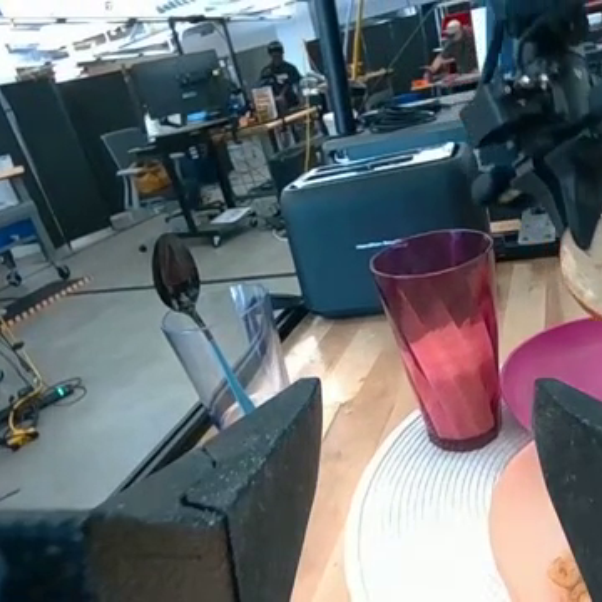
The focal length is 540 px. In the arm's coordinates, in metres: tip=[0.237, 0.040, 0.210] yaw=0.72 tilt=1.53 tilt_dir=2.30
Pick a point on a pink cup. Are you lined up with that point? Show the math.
Pink cup: at (443, 335)
Going straight down, the gripper lands: below the image
Error right in the image ≈ 0.011 m
Error up in the image ≈ 0.249 m
Image right, in the arm's axes = (cos(yaw), sin(yaw)) = (cos(0.72), sin(0.72)) = (0.752, 0.659)
Image up, in the arm's axes = (-sin(yaw), cos(yaw)) = (-0.659, 0.752)
Move = error right × image right + error up × image up = 0.011 × (0.752, 0.659) + 0.249 × (-0.659, 0.752) = (-0.156, 0.194) m
Goal = tip + move = (0.237, 0.040) + (-0.156, 0.194) = (0.081, 0.234) m
Distance to move = √((-0.156)² + 0.194²) = 0.249 m
Lined up (within 0.02 m)? 0.249 ≥ 0.02, so no
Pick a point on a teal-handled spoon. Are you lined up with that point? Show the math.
Teal-handled spoon: at (193, 318)
Going straight down, the gripper lands: below the image
Error right in the image ≈ -0.174 m
Error up in the image ≈ 0.286 m
Image right, in the arm's axes = (cos(yaw), sin(yaw)) = (cos(0.72), sin(0.72)) = (0.752, 0.659)
Image up, in the arm's axes = (-sin(yaw), cos(yaw)) = (-0.659, 0.752)
Move = error right × image right + error up × image up = -0.174 × (0.752, 0.659) + 0.286 × (-0.659, 0.752) = (-0.319, 0.100) m
Goal = tip + move = (0.237, 0.040) + (-0.319, 0.100) = (-0.082, 0.140) m
Distance to move = √((-0.319)² + 0.100²) = 0.334 m
Lined up (within 0.02 m)? 0.334 ≥ 0.02, so no
